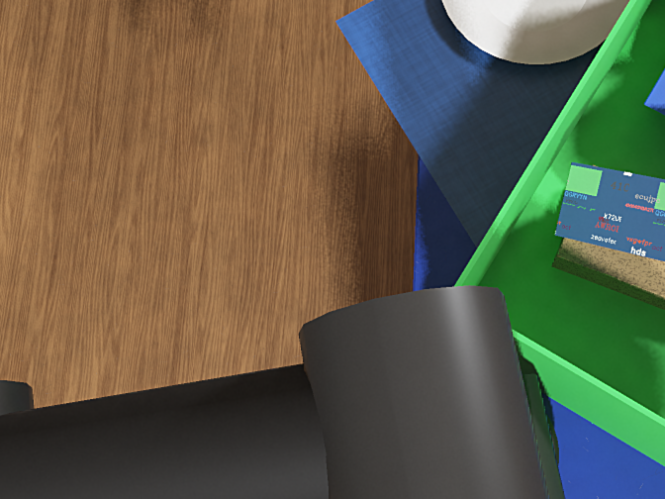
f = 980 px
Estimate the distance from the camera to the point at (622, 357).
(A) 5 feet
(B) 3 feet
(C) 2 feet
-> B
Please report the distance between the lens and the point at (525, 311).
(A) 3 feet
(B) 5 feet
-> A
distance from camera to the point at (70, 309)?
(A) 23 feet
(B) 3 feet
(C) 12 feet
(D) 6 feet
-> D
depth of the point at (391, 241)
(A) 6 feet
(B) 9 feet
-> A
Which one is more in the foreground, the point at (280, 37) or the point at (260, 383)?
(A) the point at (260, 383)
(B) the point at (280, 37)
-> A
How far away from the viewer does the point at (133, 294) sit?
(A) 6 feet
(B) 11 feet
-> A
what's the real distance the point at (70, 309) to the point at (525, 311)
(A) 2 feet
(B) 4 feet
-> B
